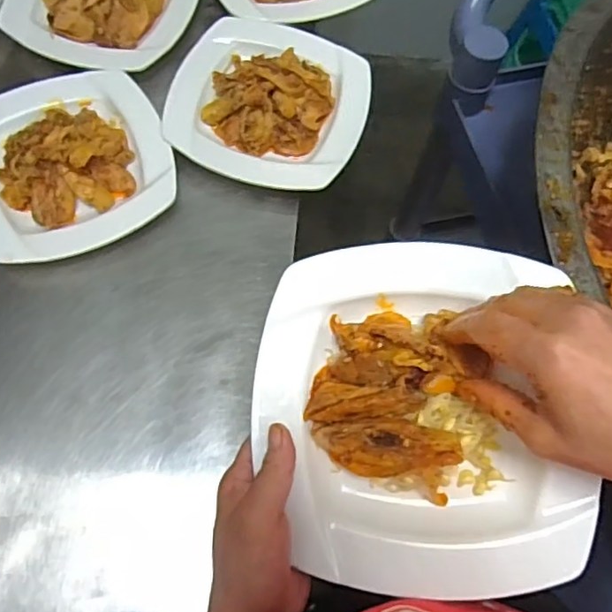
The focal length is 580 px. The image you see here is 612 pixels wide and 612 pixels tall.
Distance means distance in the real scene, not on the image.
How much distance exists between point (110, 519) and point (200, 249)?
0.838 ft

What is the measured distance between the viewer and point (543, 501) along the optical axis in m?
0.353

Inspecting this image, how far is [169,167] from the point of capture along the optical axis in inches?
22.54

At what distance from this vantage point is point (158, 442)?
0.510 m

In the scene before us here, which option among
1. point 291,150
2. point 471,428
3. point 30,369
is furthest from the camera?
point 291,150

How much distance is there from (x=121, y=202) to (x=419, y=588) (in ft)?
1.398

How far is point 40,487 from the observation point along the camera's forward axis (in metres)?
0.487

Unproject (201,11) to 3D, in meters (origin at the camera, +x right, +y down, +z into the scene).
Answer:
(-0.118, -0.333, 0.641)

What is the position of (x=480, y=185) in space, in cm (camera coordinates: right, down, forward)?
(17.6, -12.1, 58.2)

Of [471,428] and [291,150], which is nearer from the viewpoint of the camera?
[471,428]

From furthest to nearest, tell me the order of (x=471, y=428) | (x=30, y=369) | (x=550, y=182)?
(x=30, y=369) > (x=550, y=182) > (x=471, y=428)

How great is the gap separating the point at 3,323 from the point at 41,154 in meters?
0.162

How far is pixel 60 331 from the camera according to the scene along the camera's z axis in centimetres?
54.3

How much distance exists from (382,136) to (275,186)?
104.8 centimetres

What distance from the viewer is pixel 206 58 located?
609mm

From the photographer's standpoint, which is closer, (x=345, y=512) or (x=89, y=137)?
(x=345, y=512)

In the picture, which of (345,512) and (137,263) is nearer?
(345,512)

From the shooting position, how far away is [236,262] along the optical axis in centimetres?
56.9

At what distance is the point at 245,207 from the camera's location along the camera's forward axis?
0.582 meters

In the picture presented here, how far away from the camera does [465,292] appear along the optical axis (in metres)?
0.360

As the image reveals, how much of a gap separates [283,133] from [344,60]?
116 millimetres

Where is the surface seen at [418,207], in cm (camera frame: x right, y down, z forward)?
(17.4, -15.3, 89.7)

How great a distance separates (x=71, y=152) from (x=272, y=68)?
0.208m
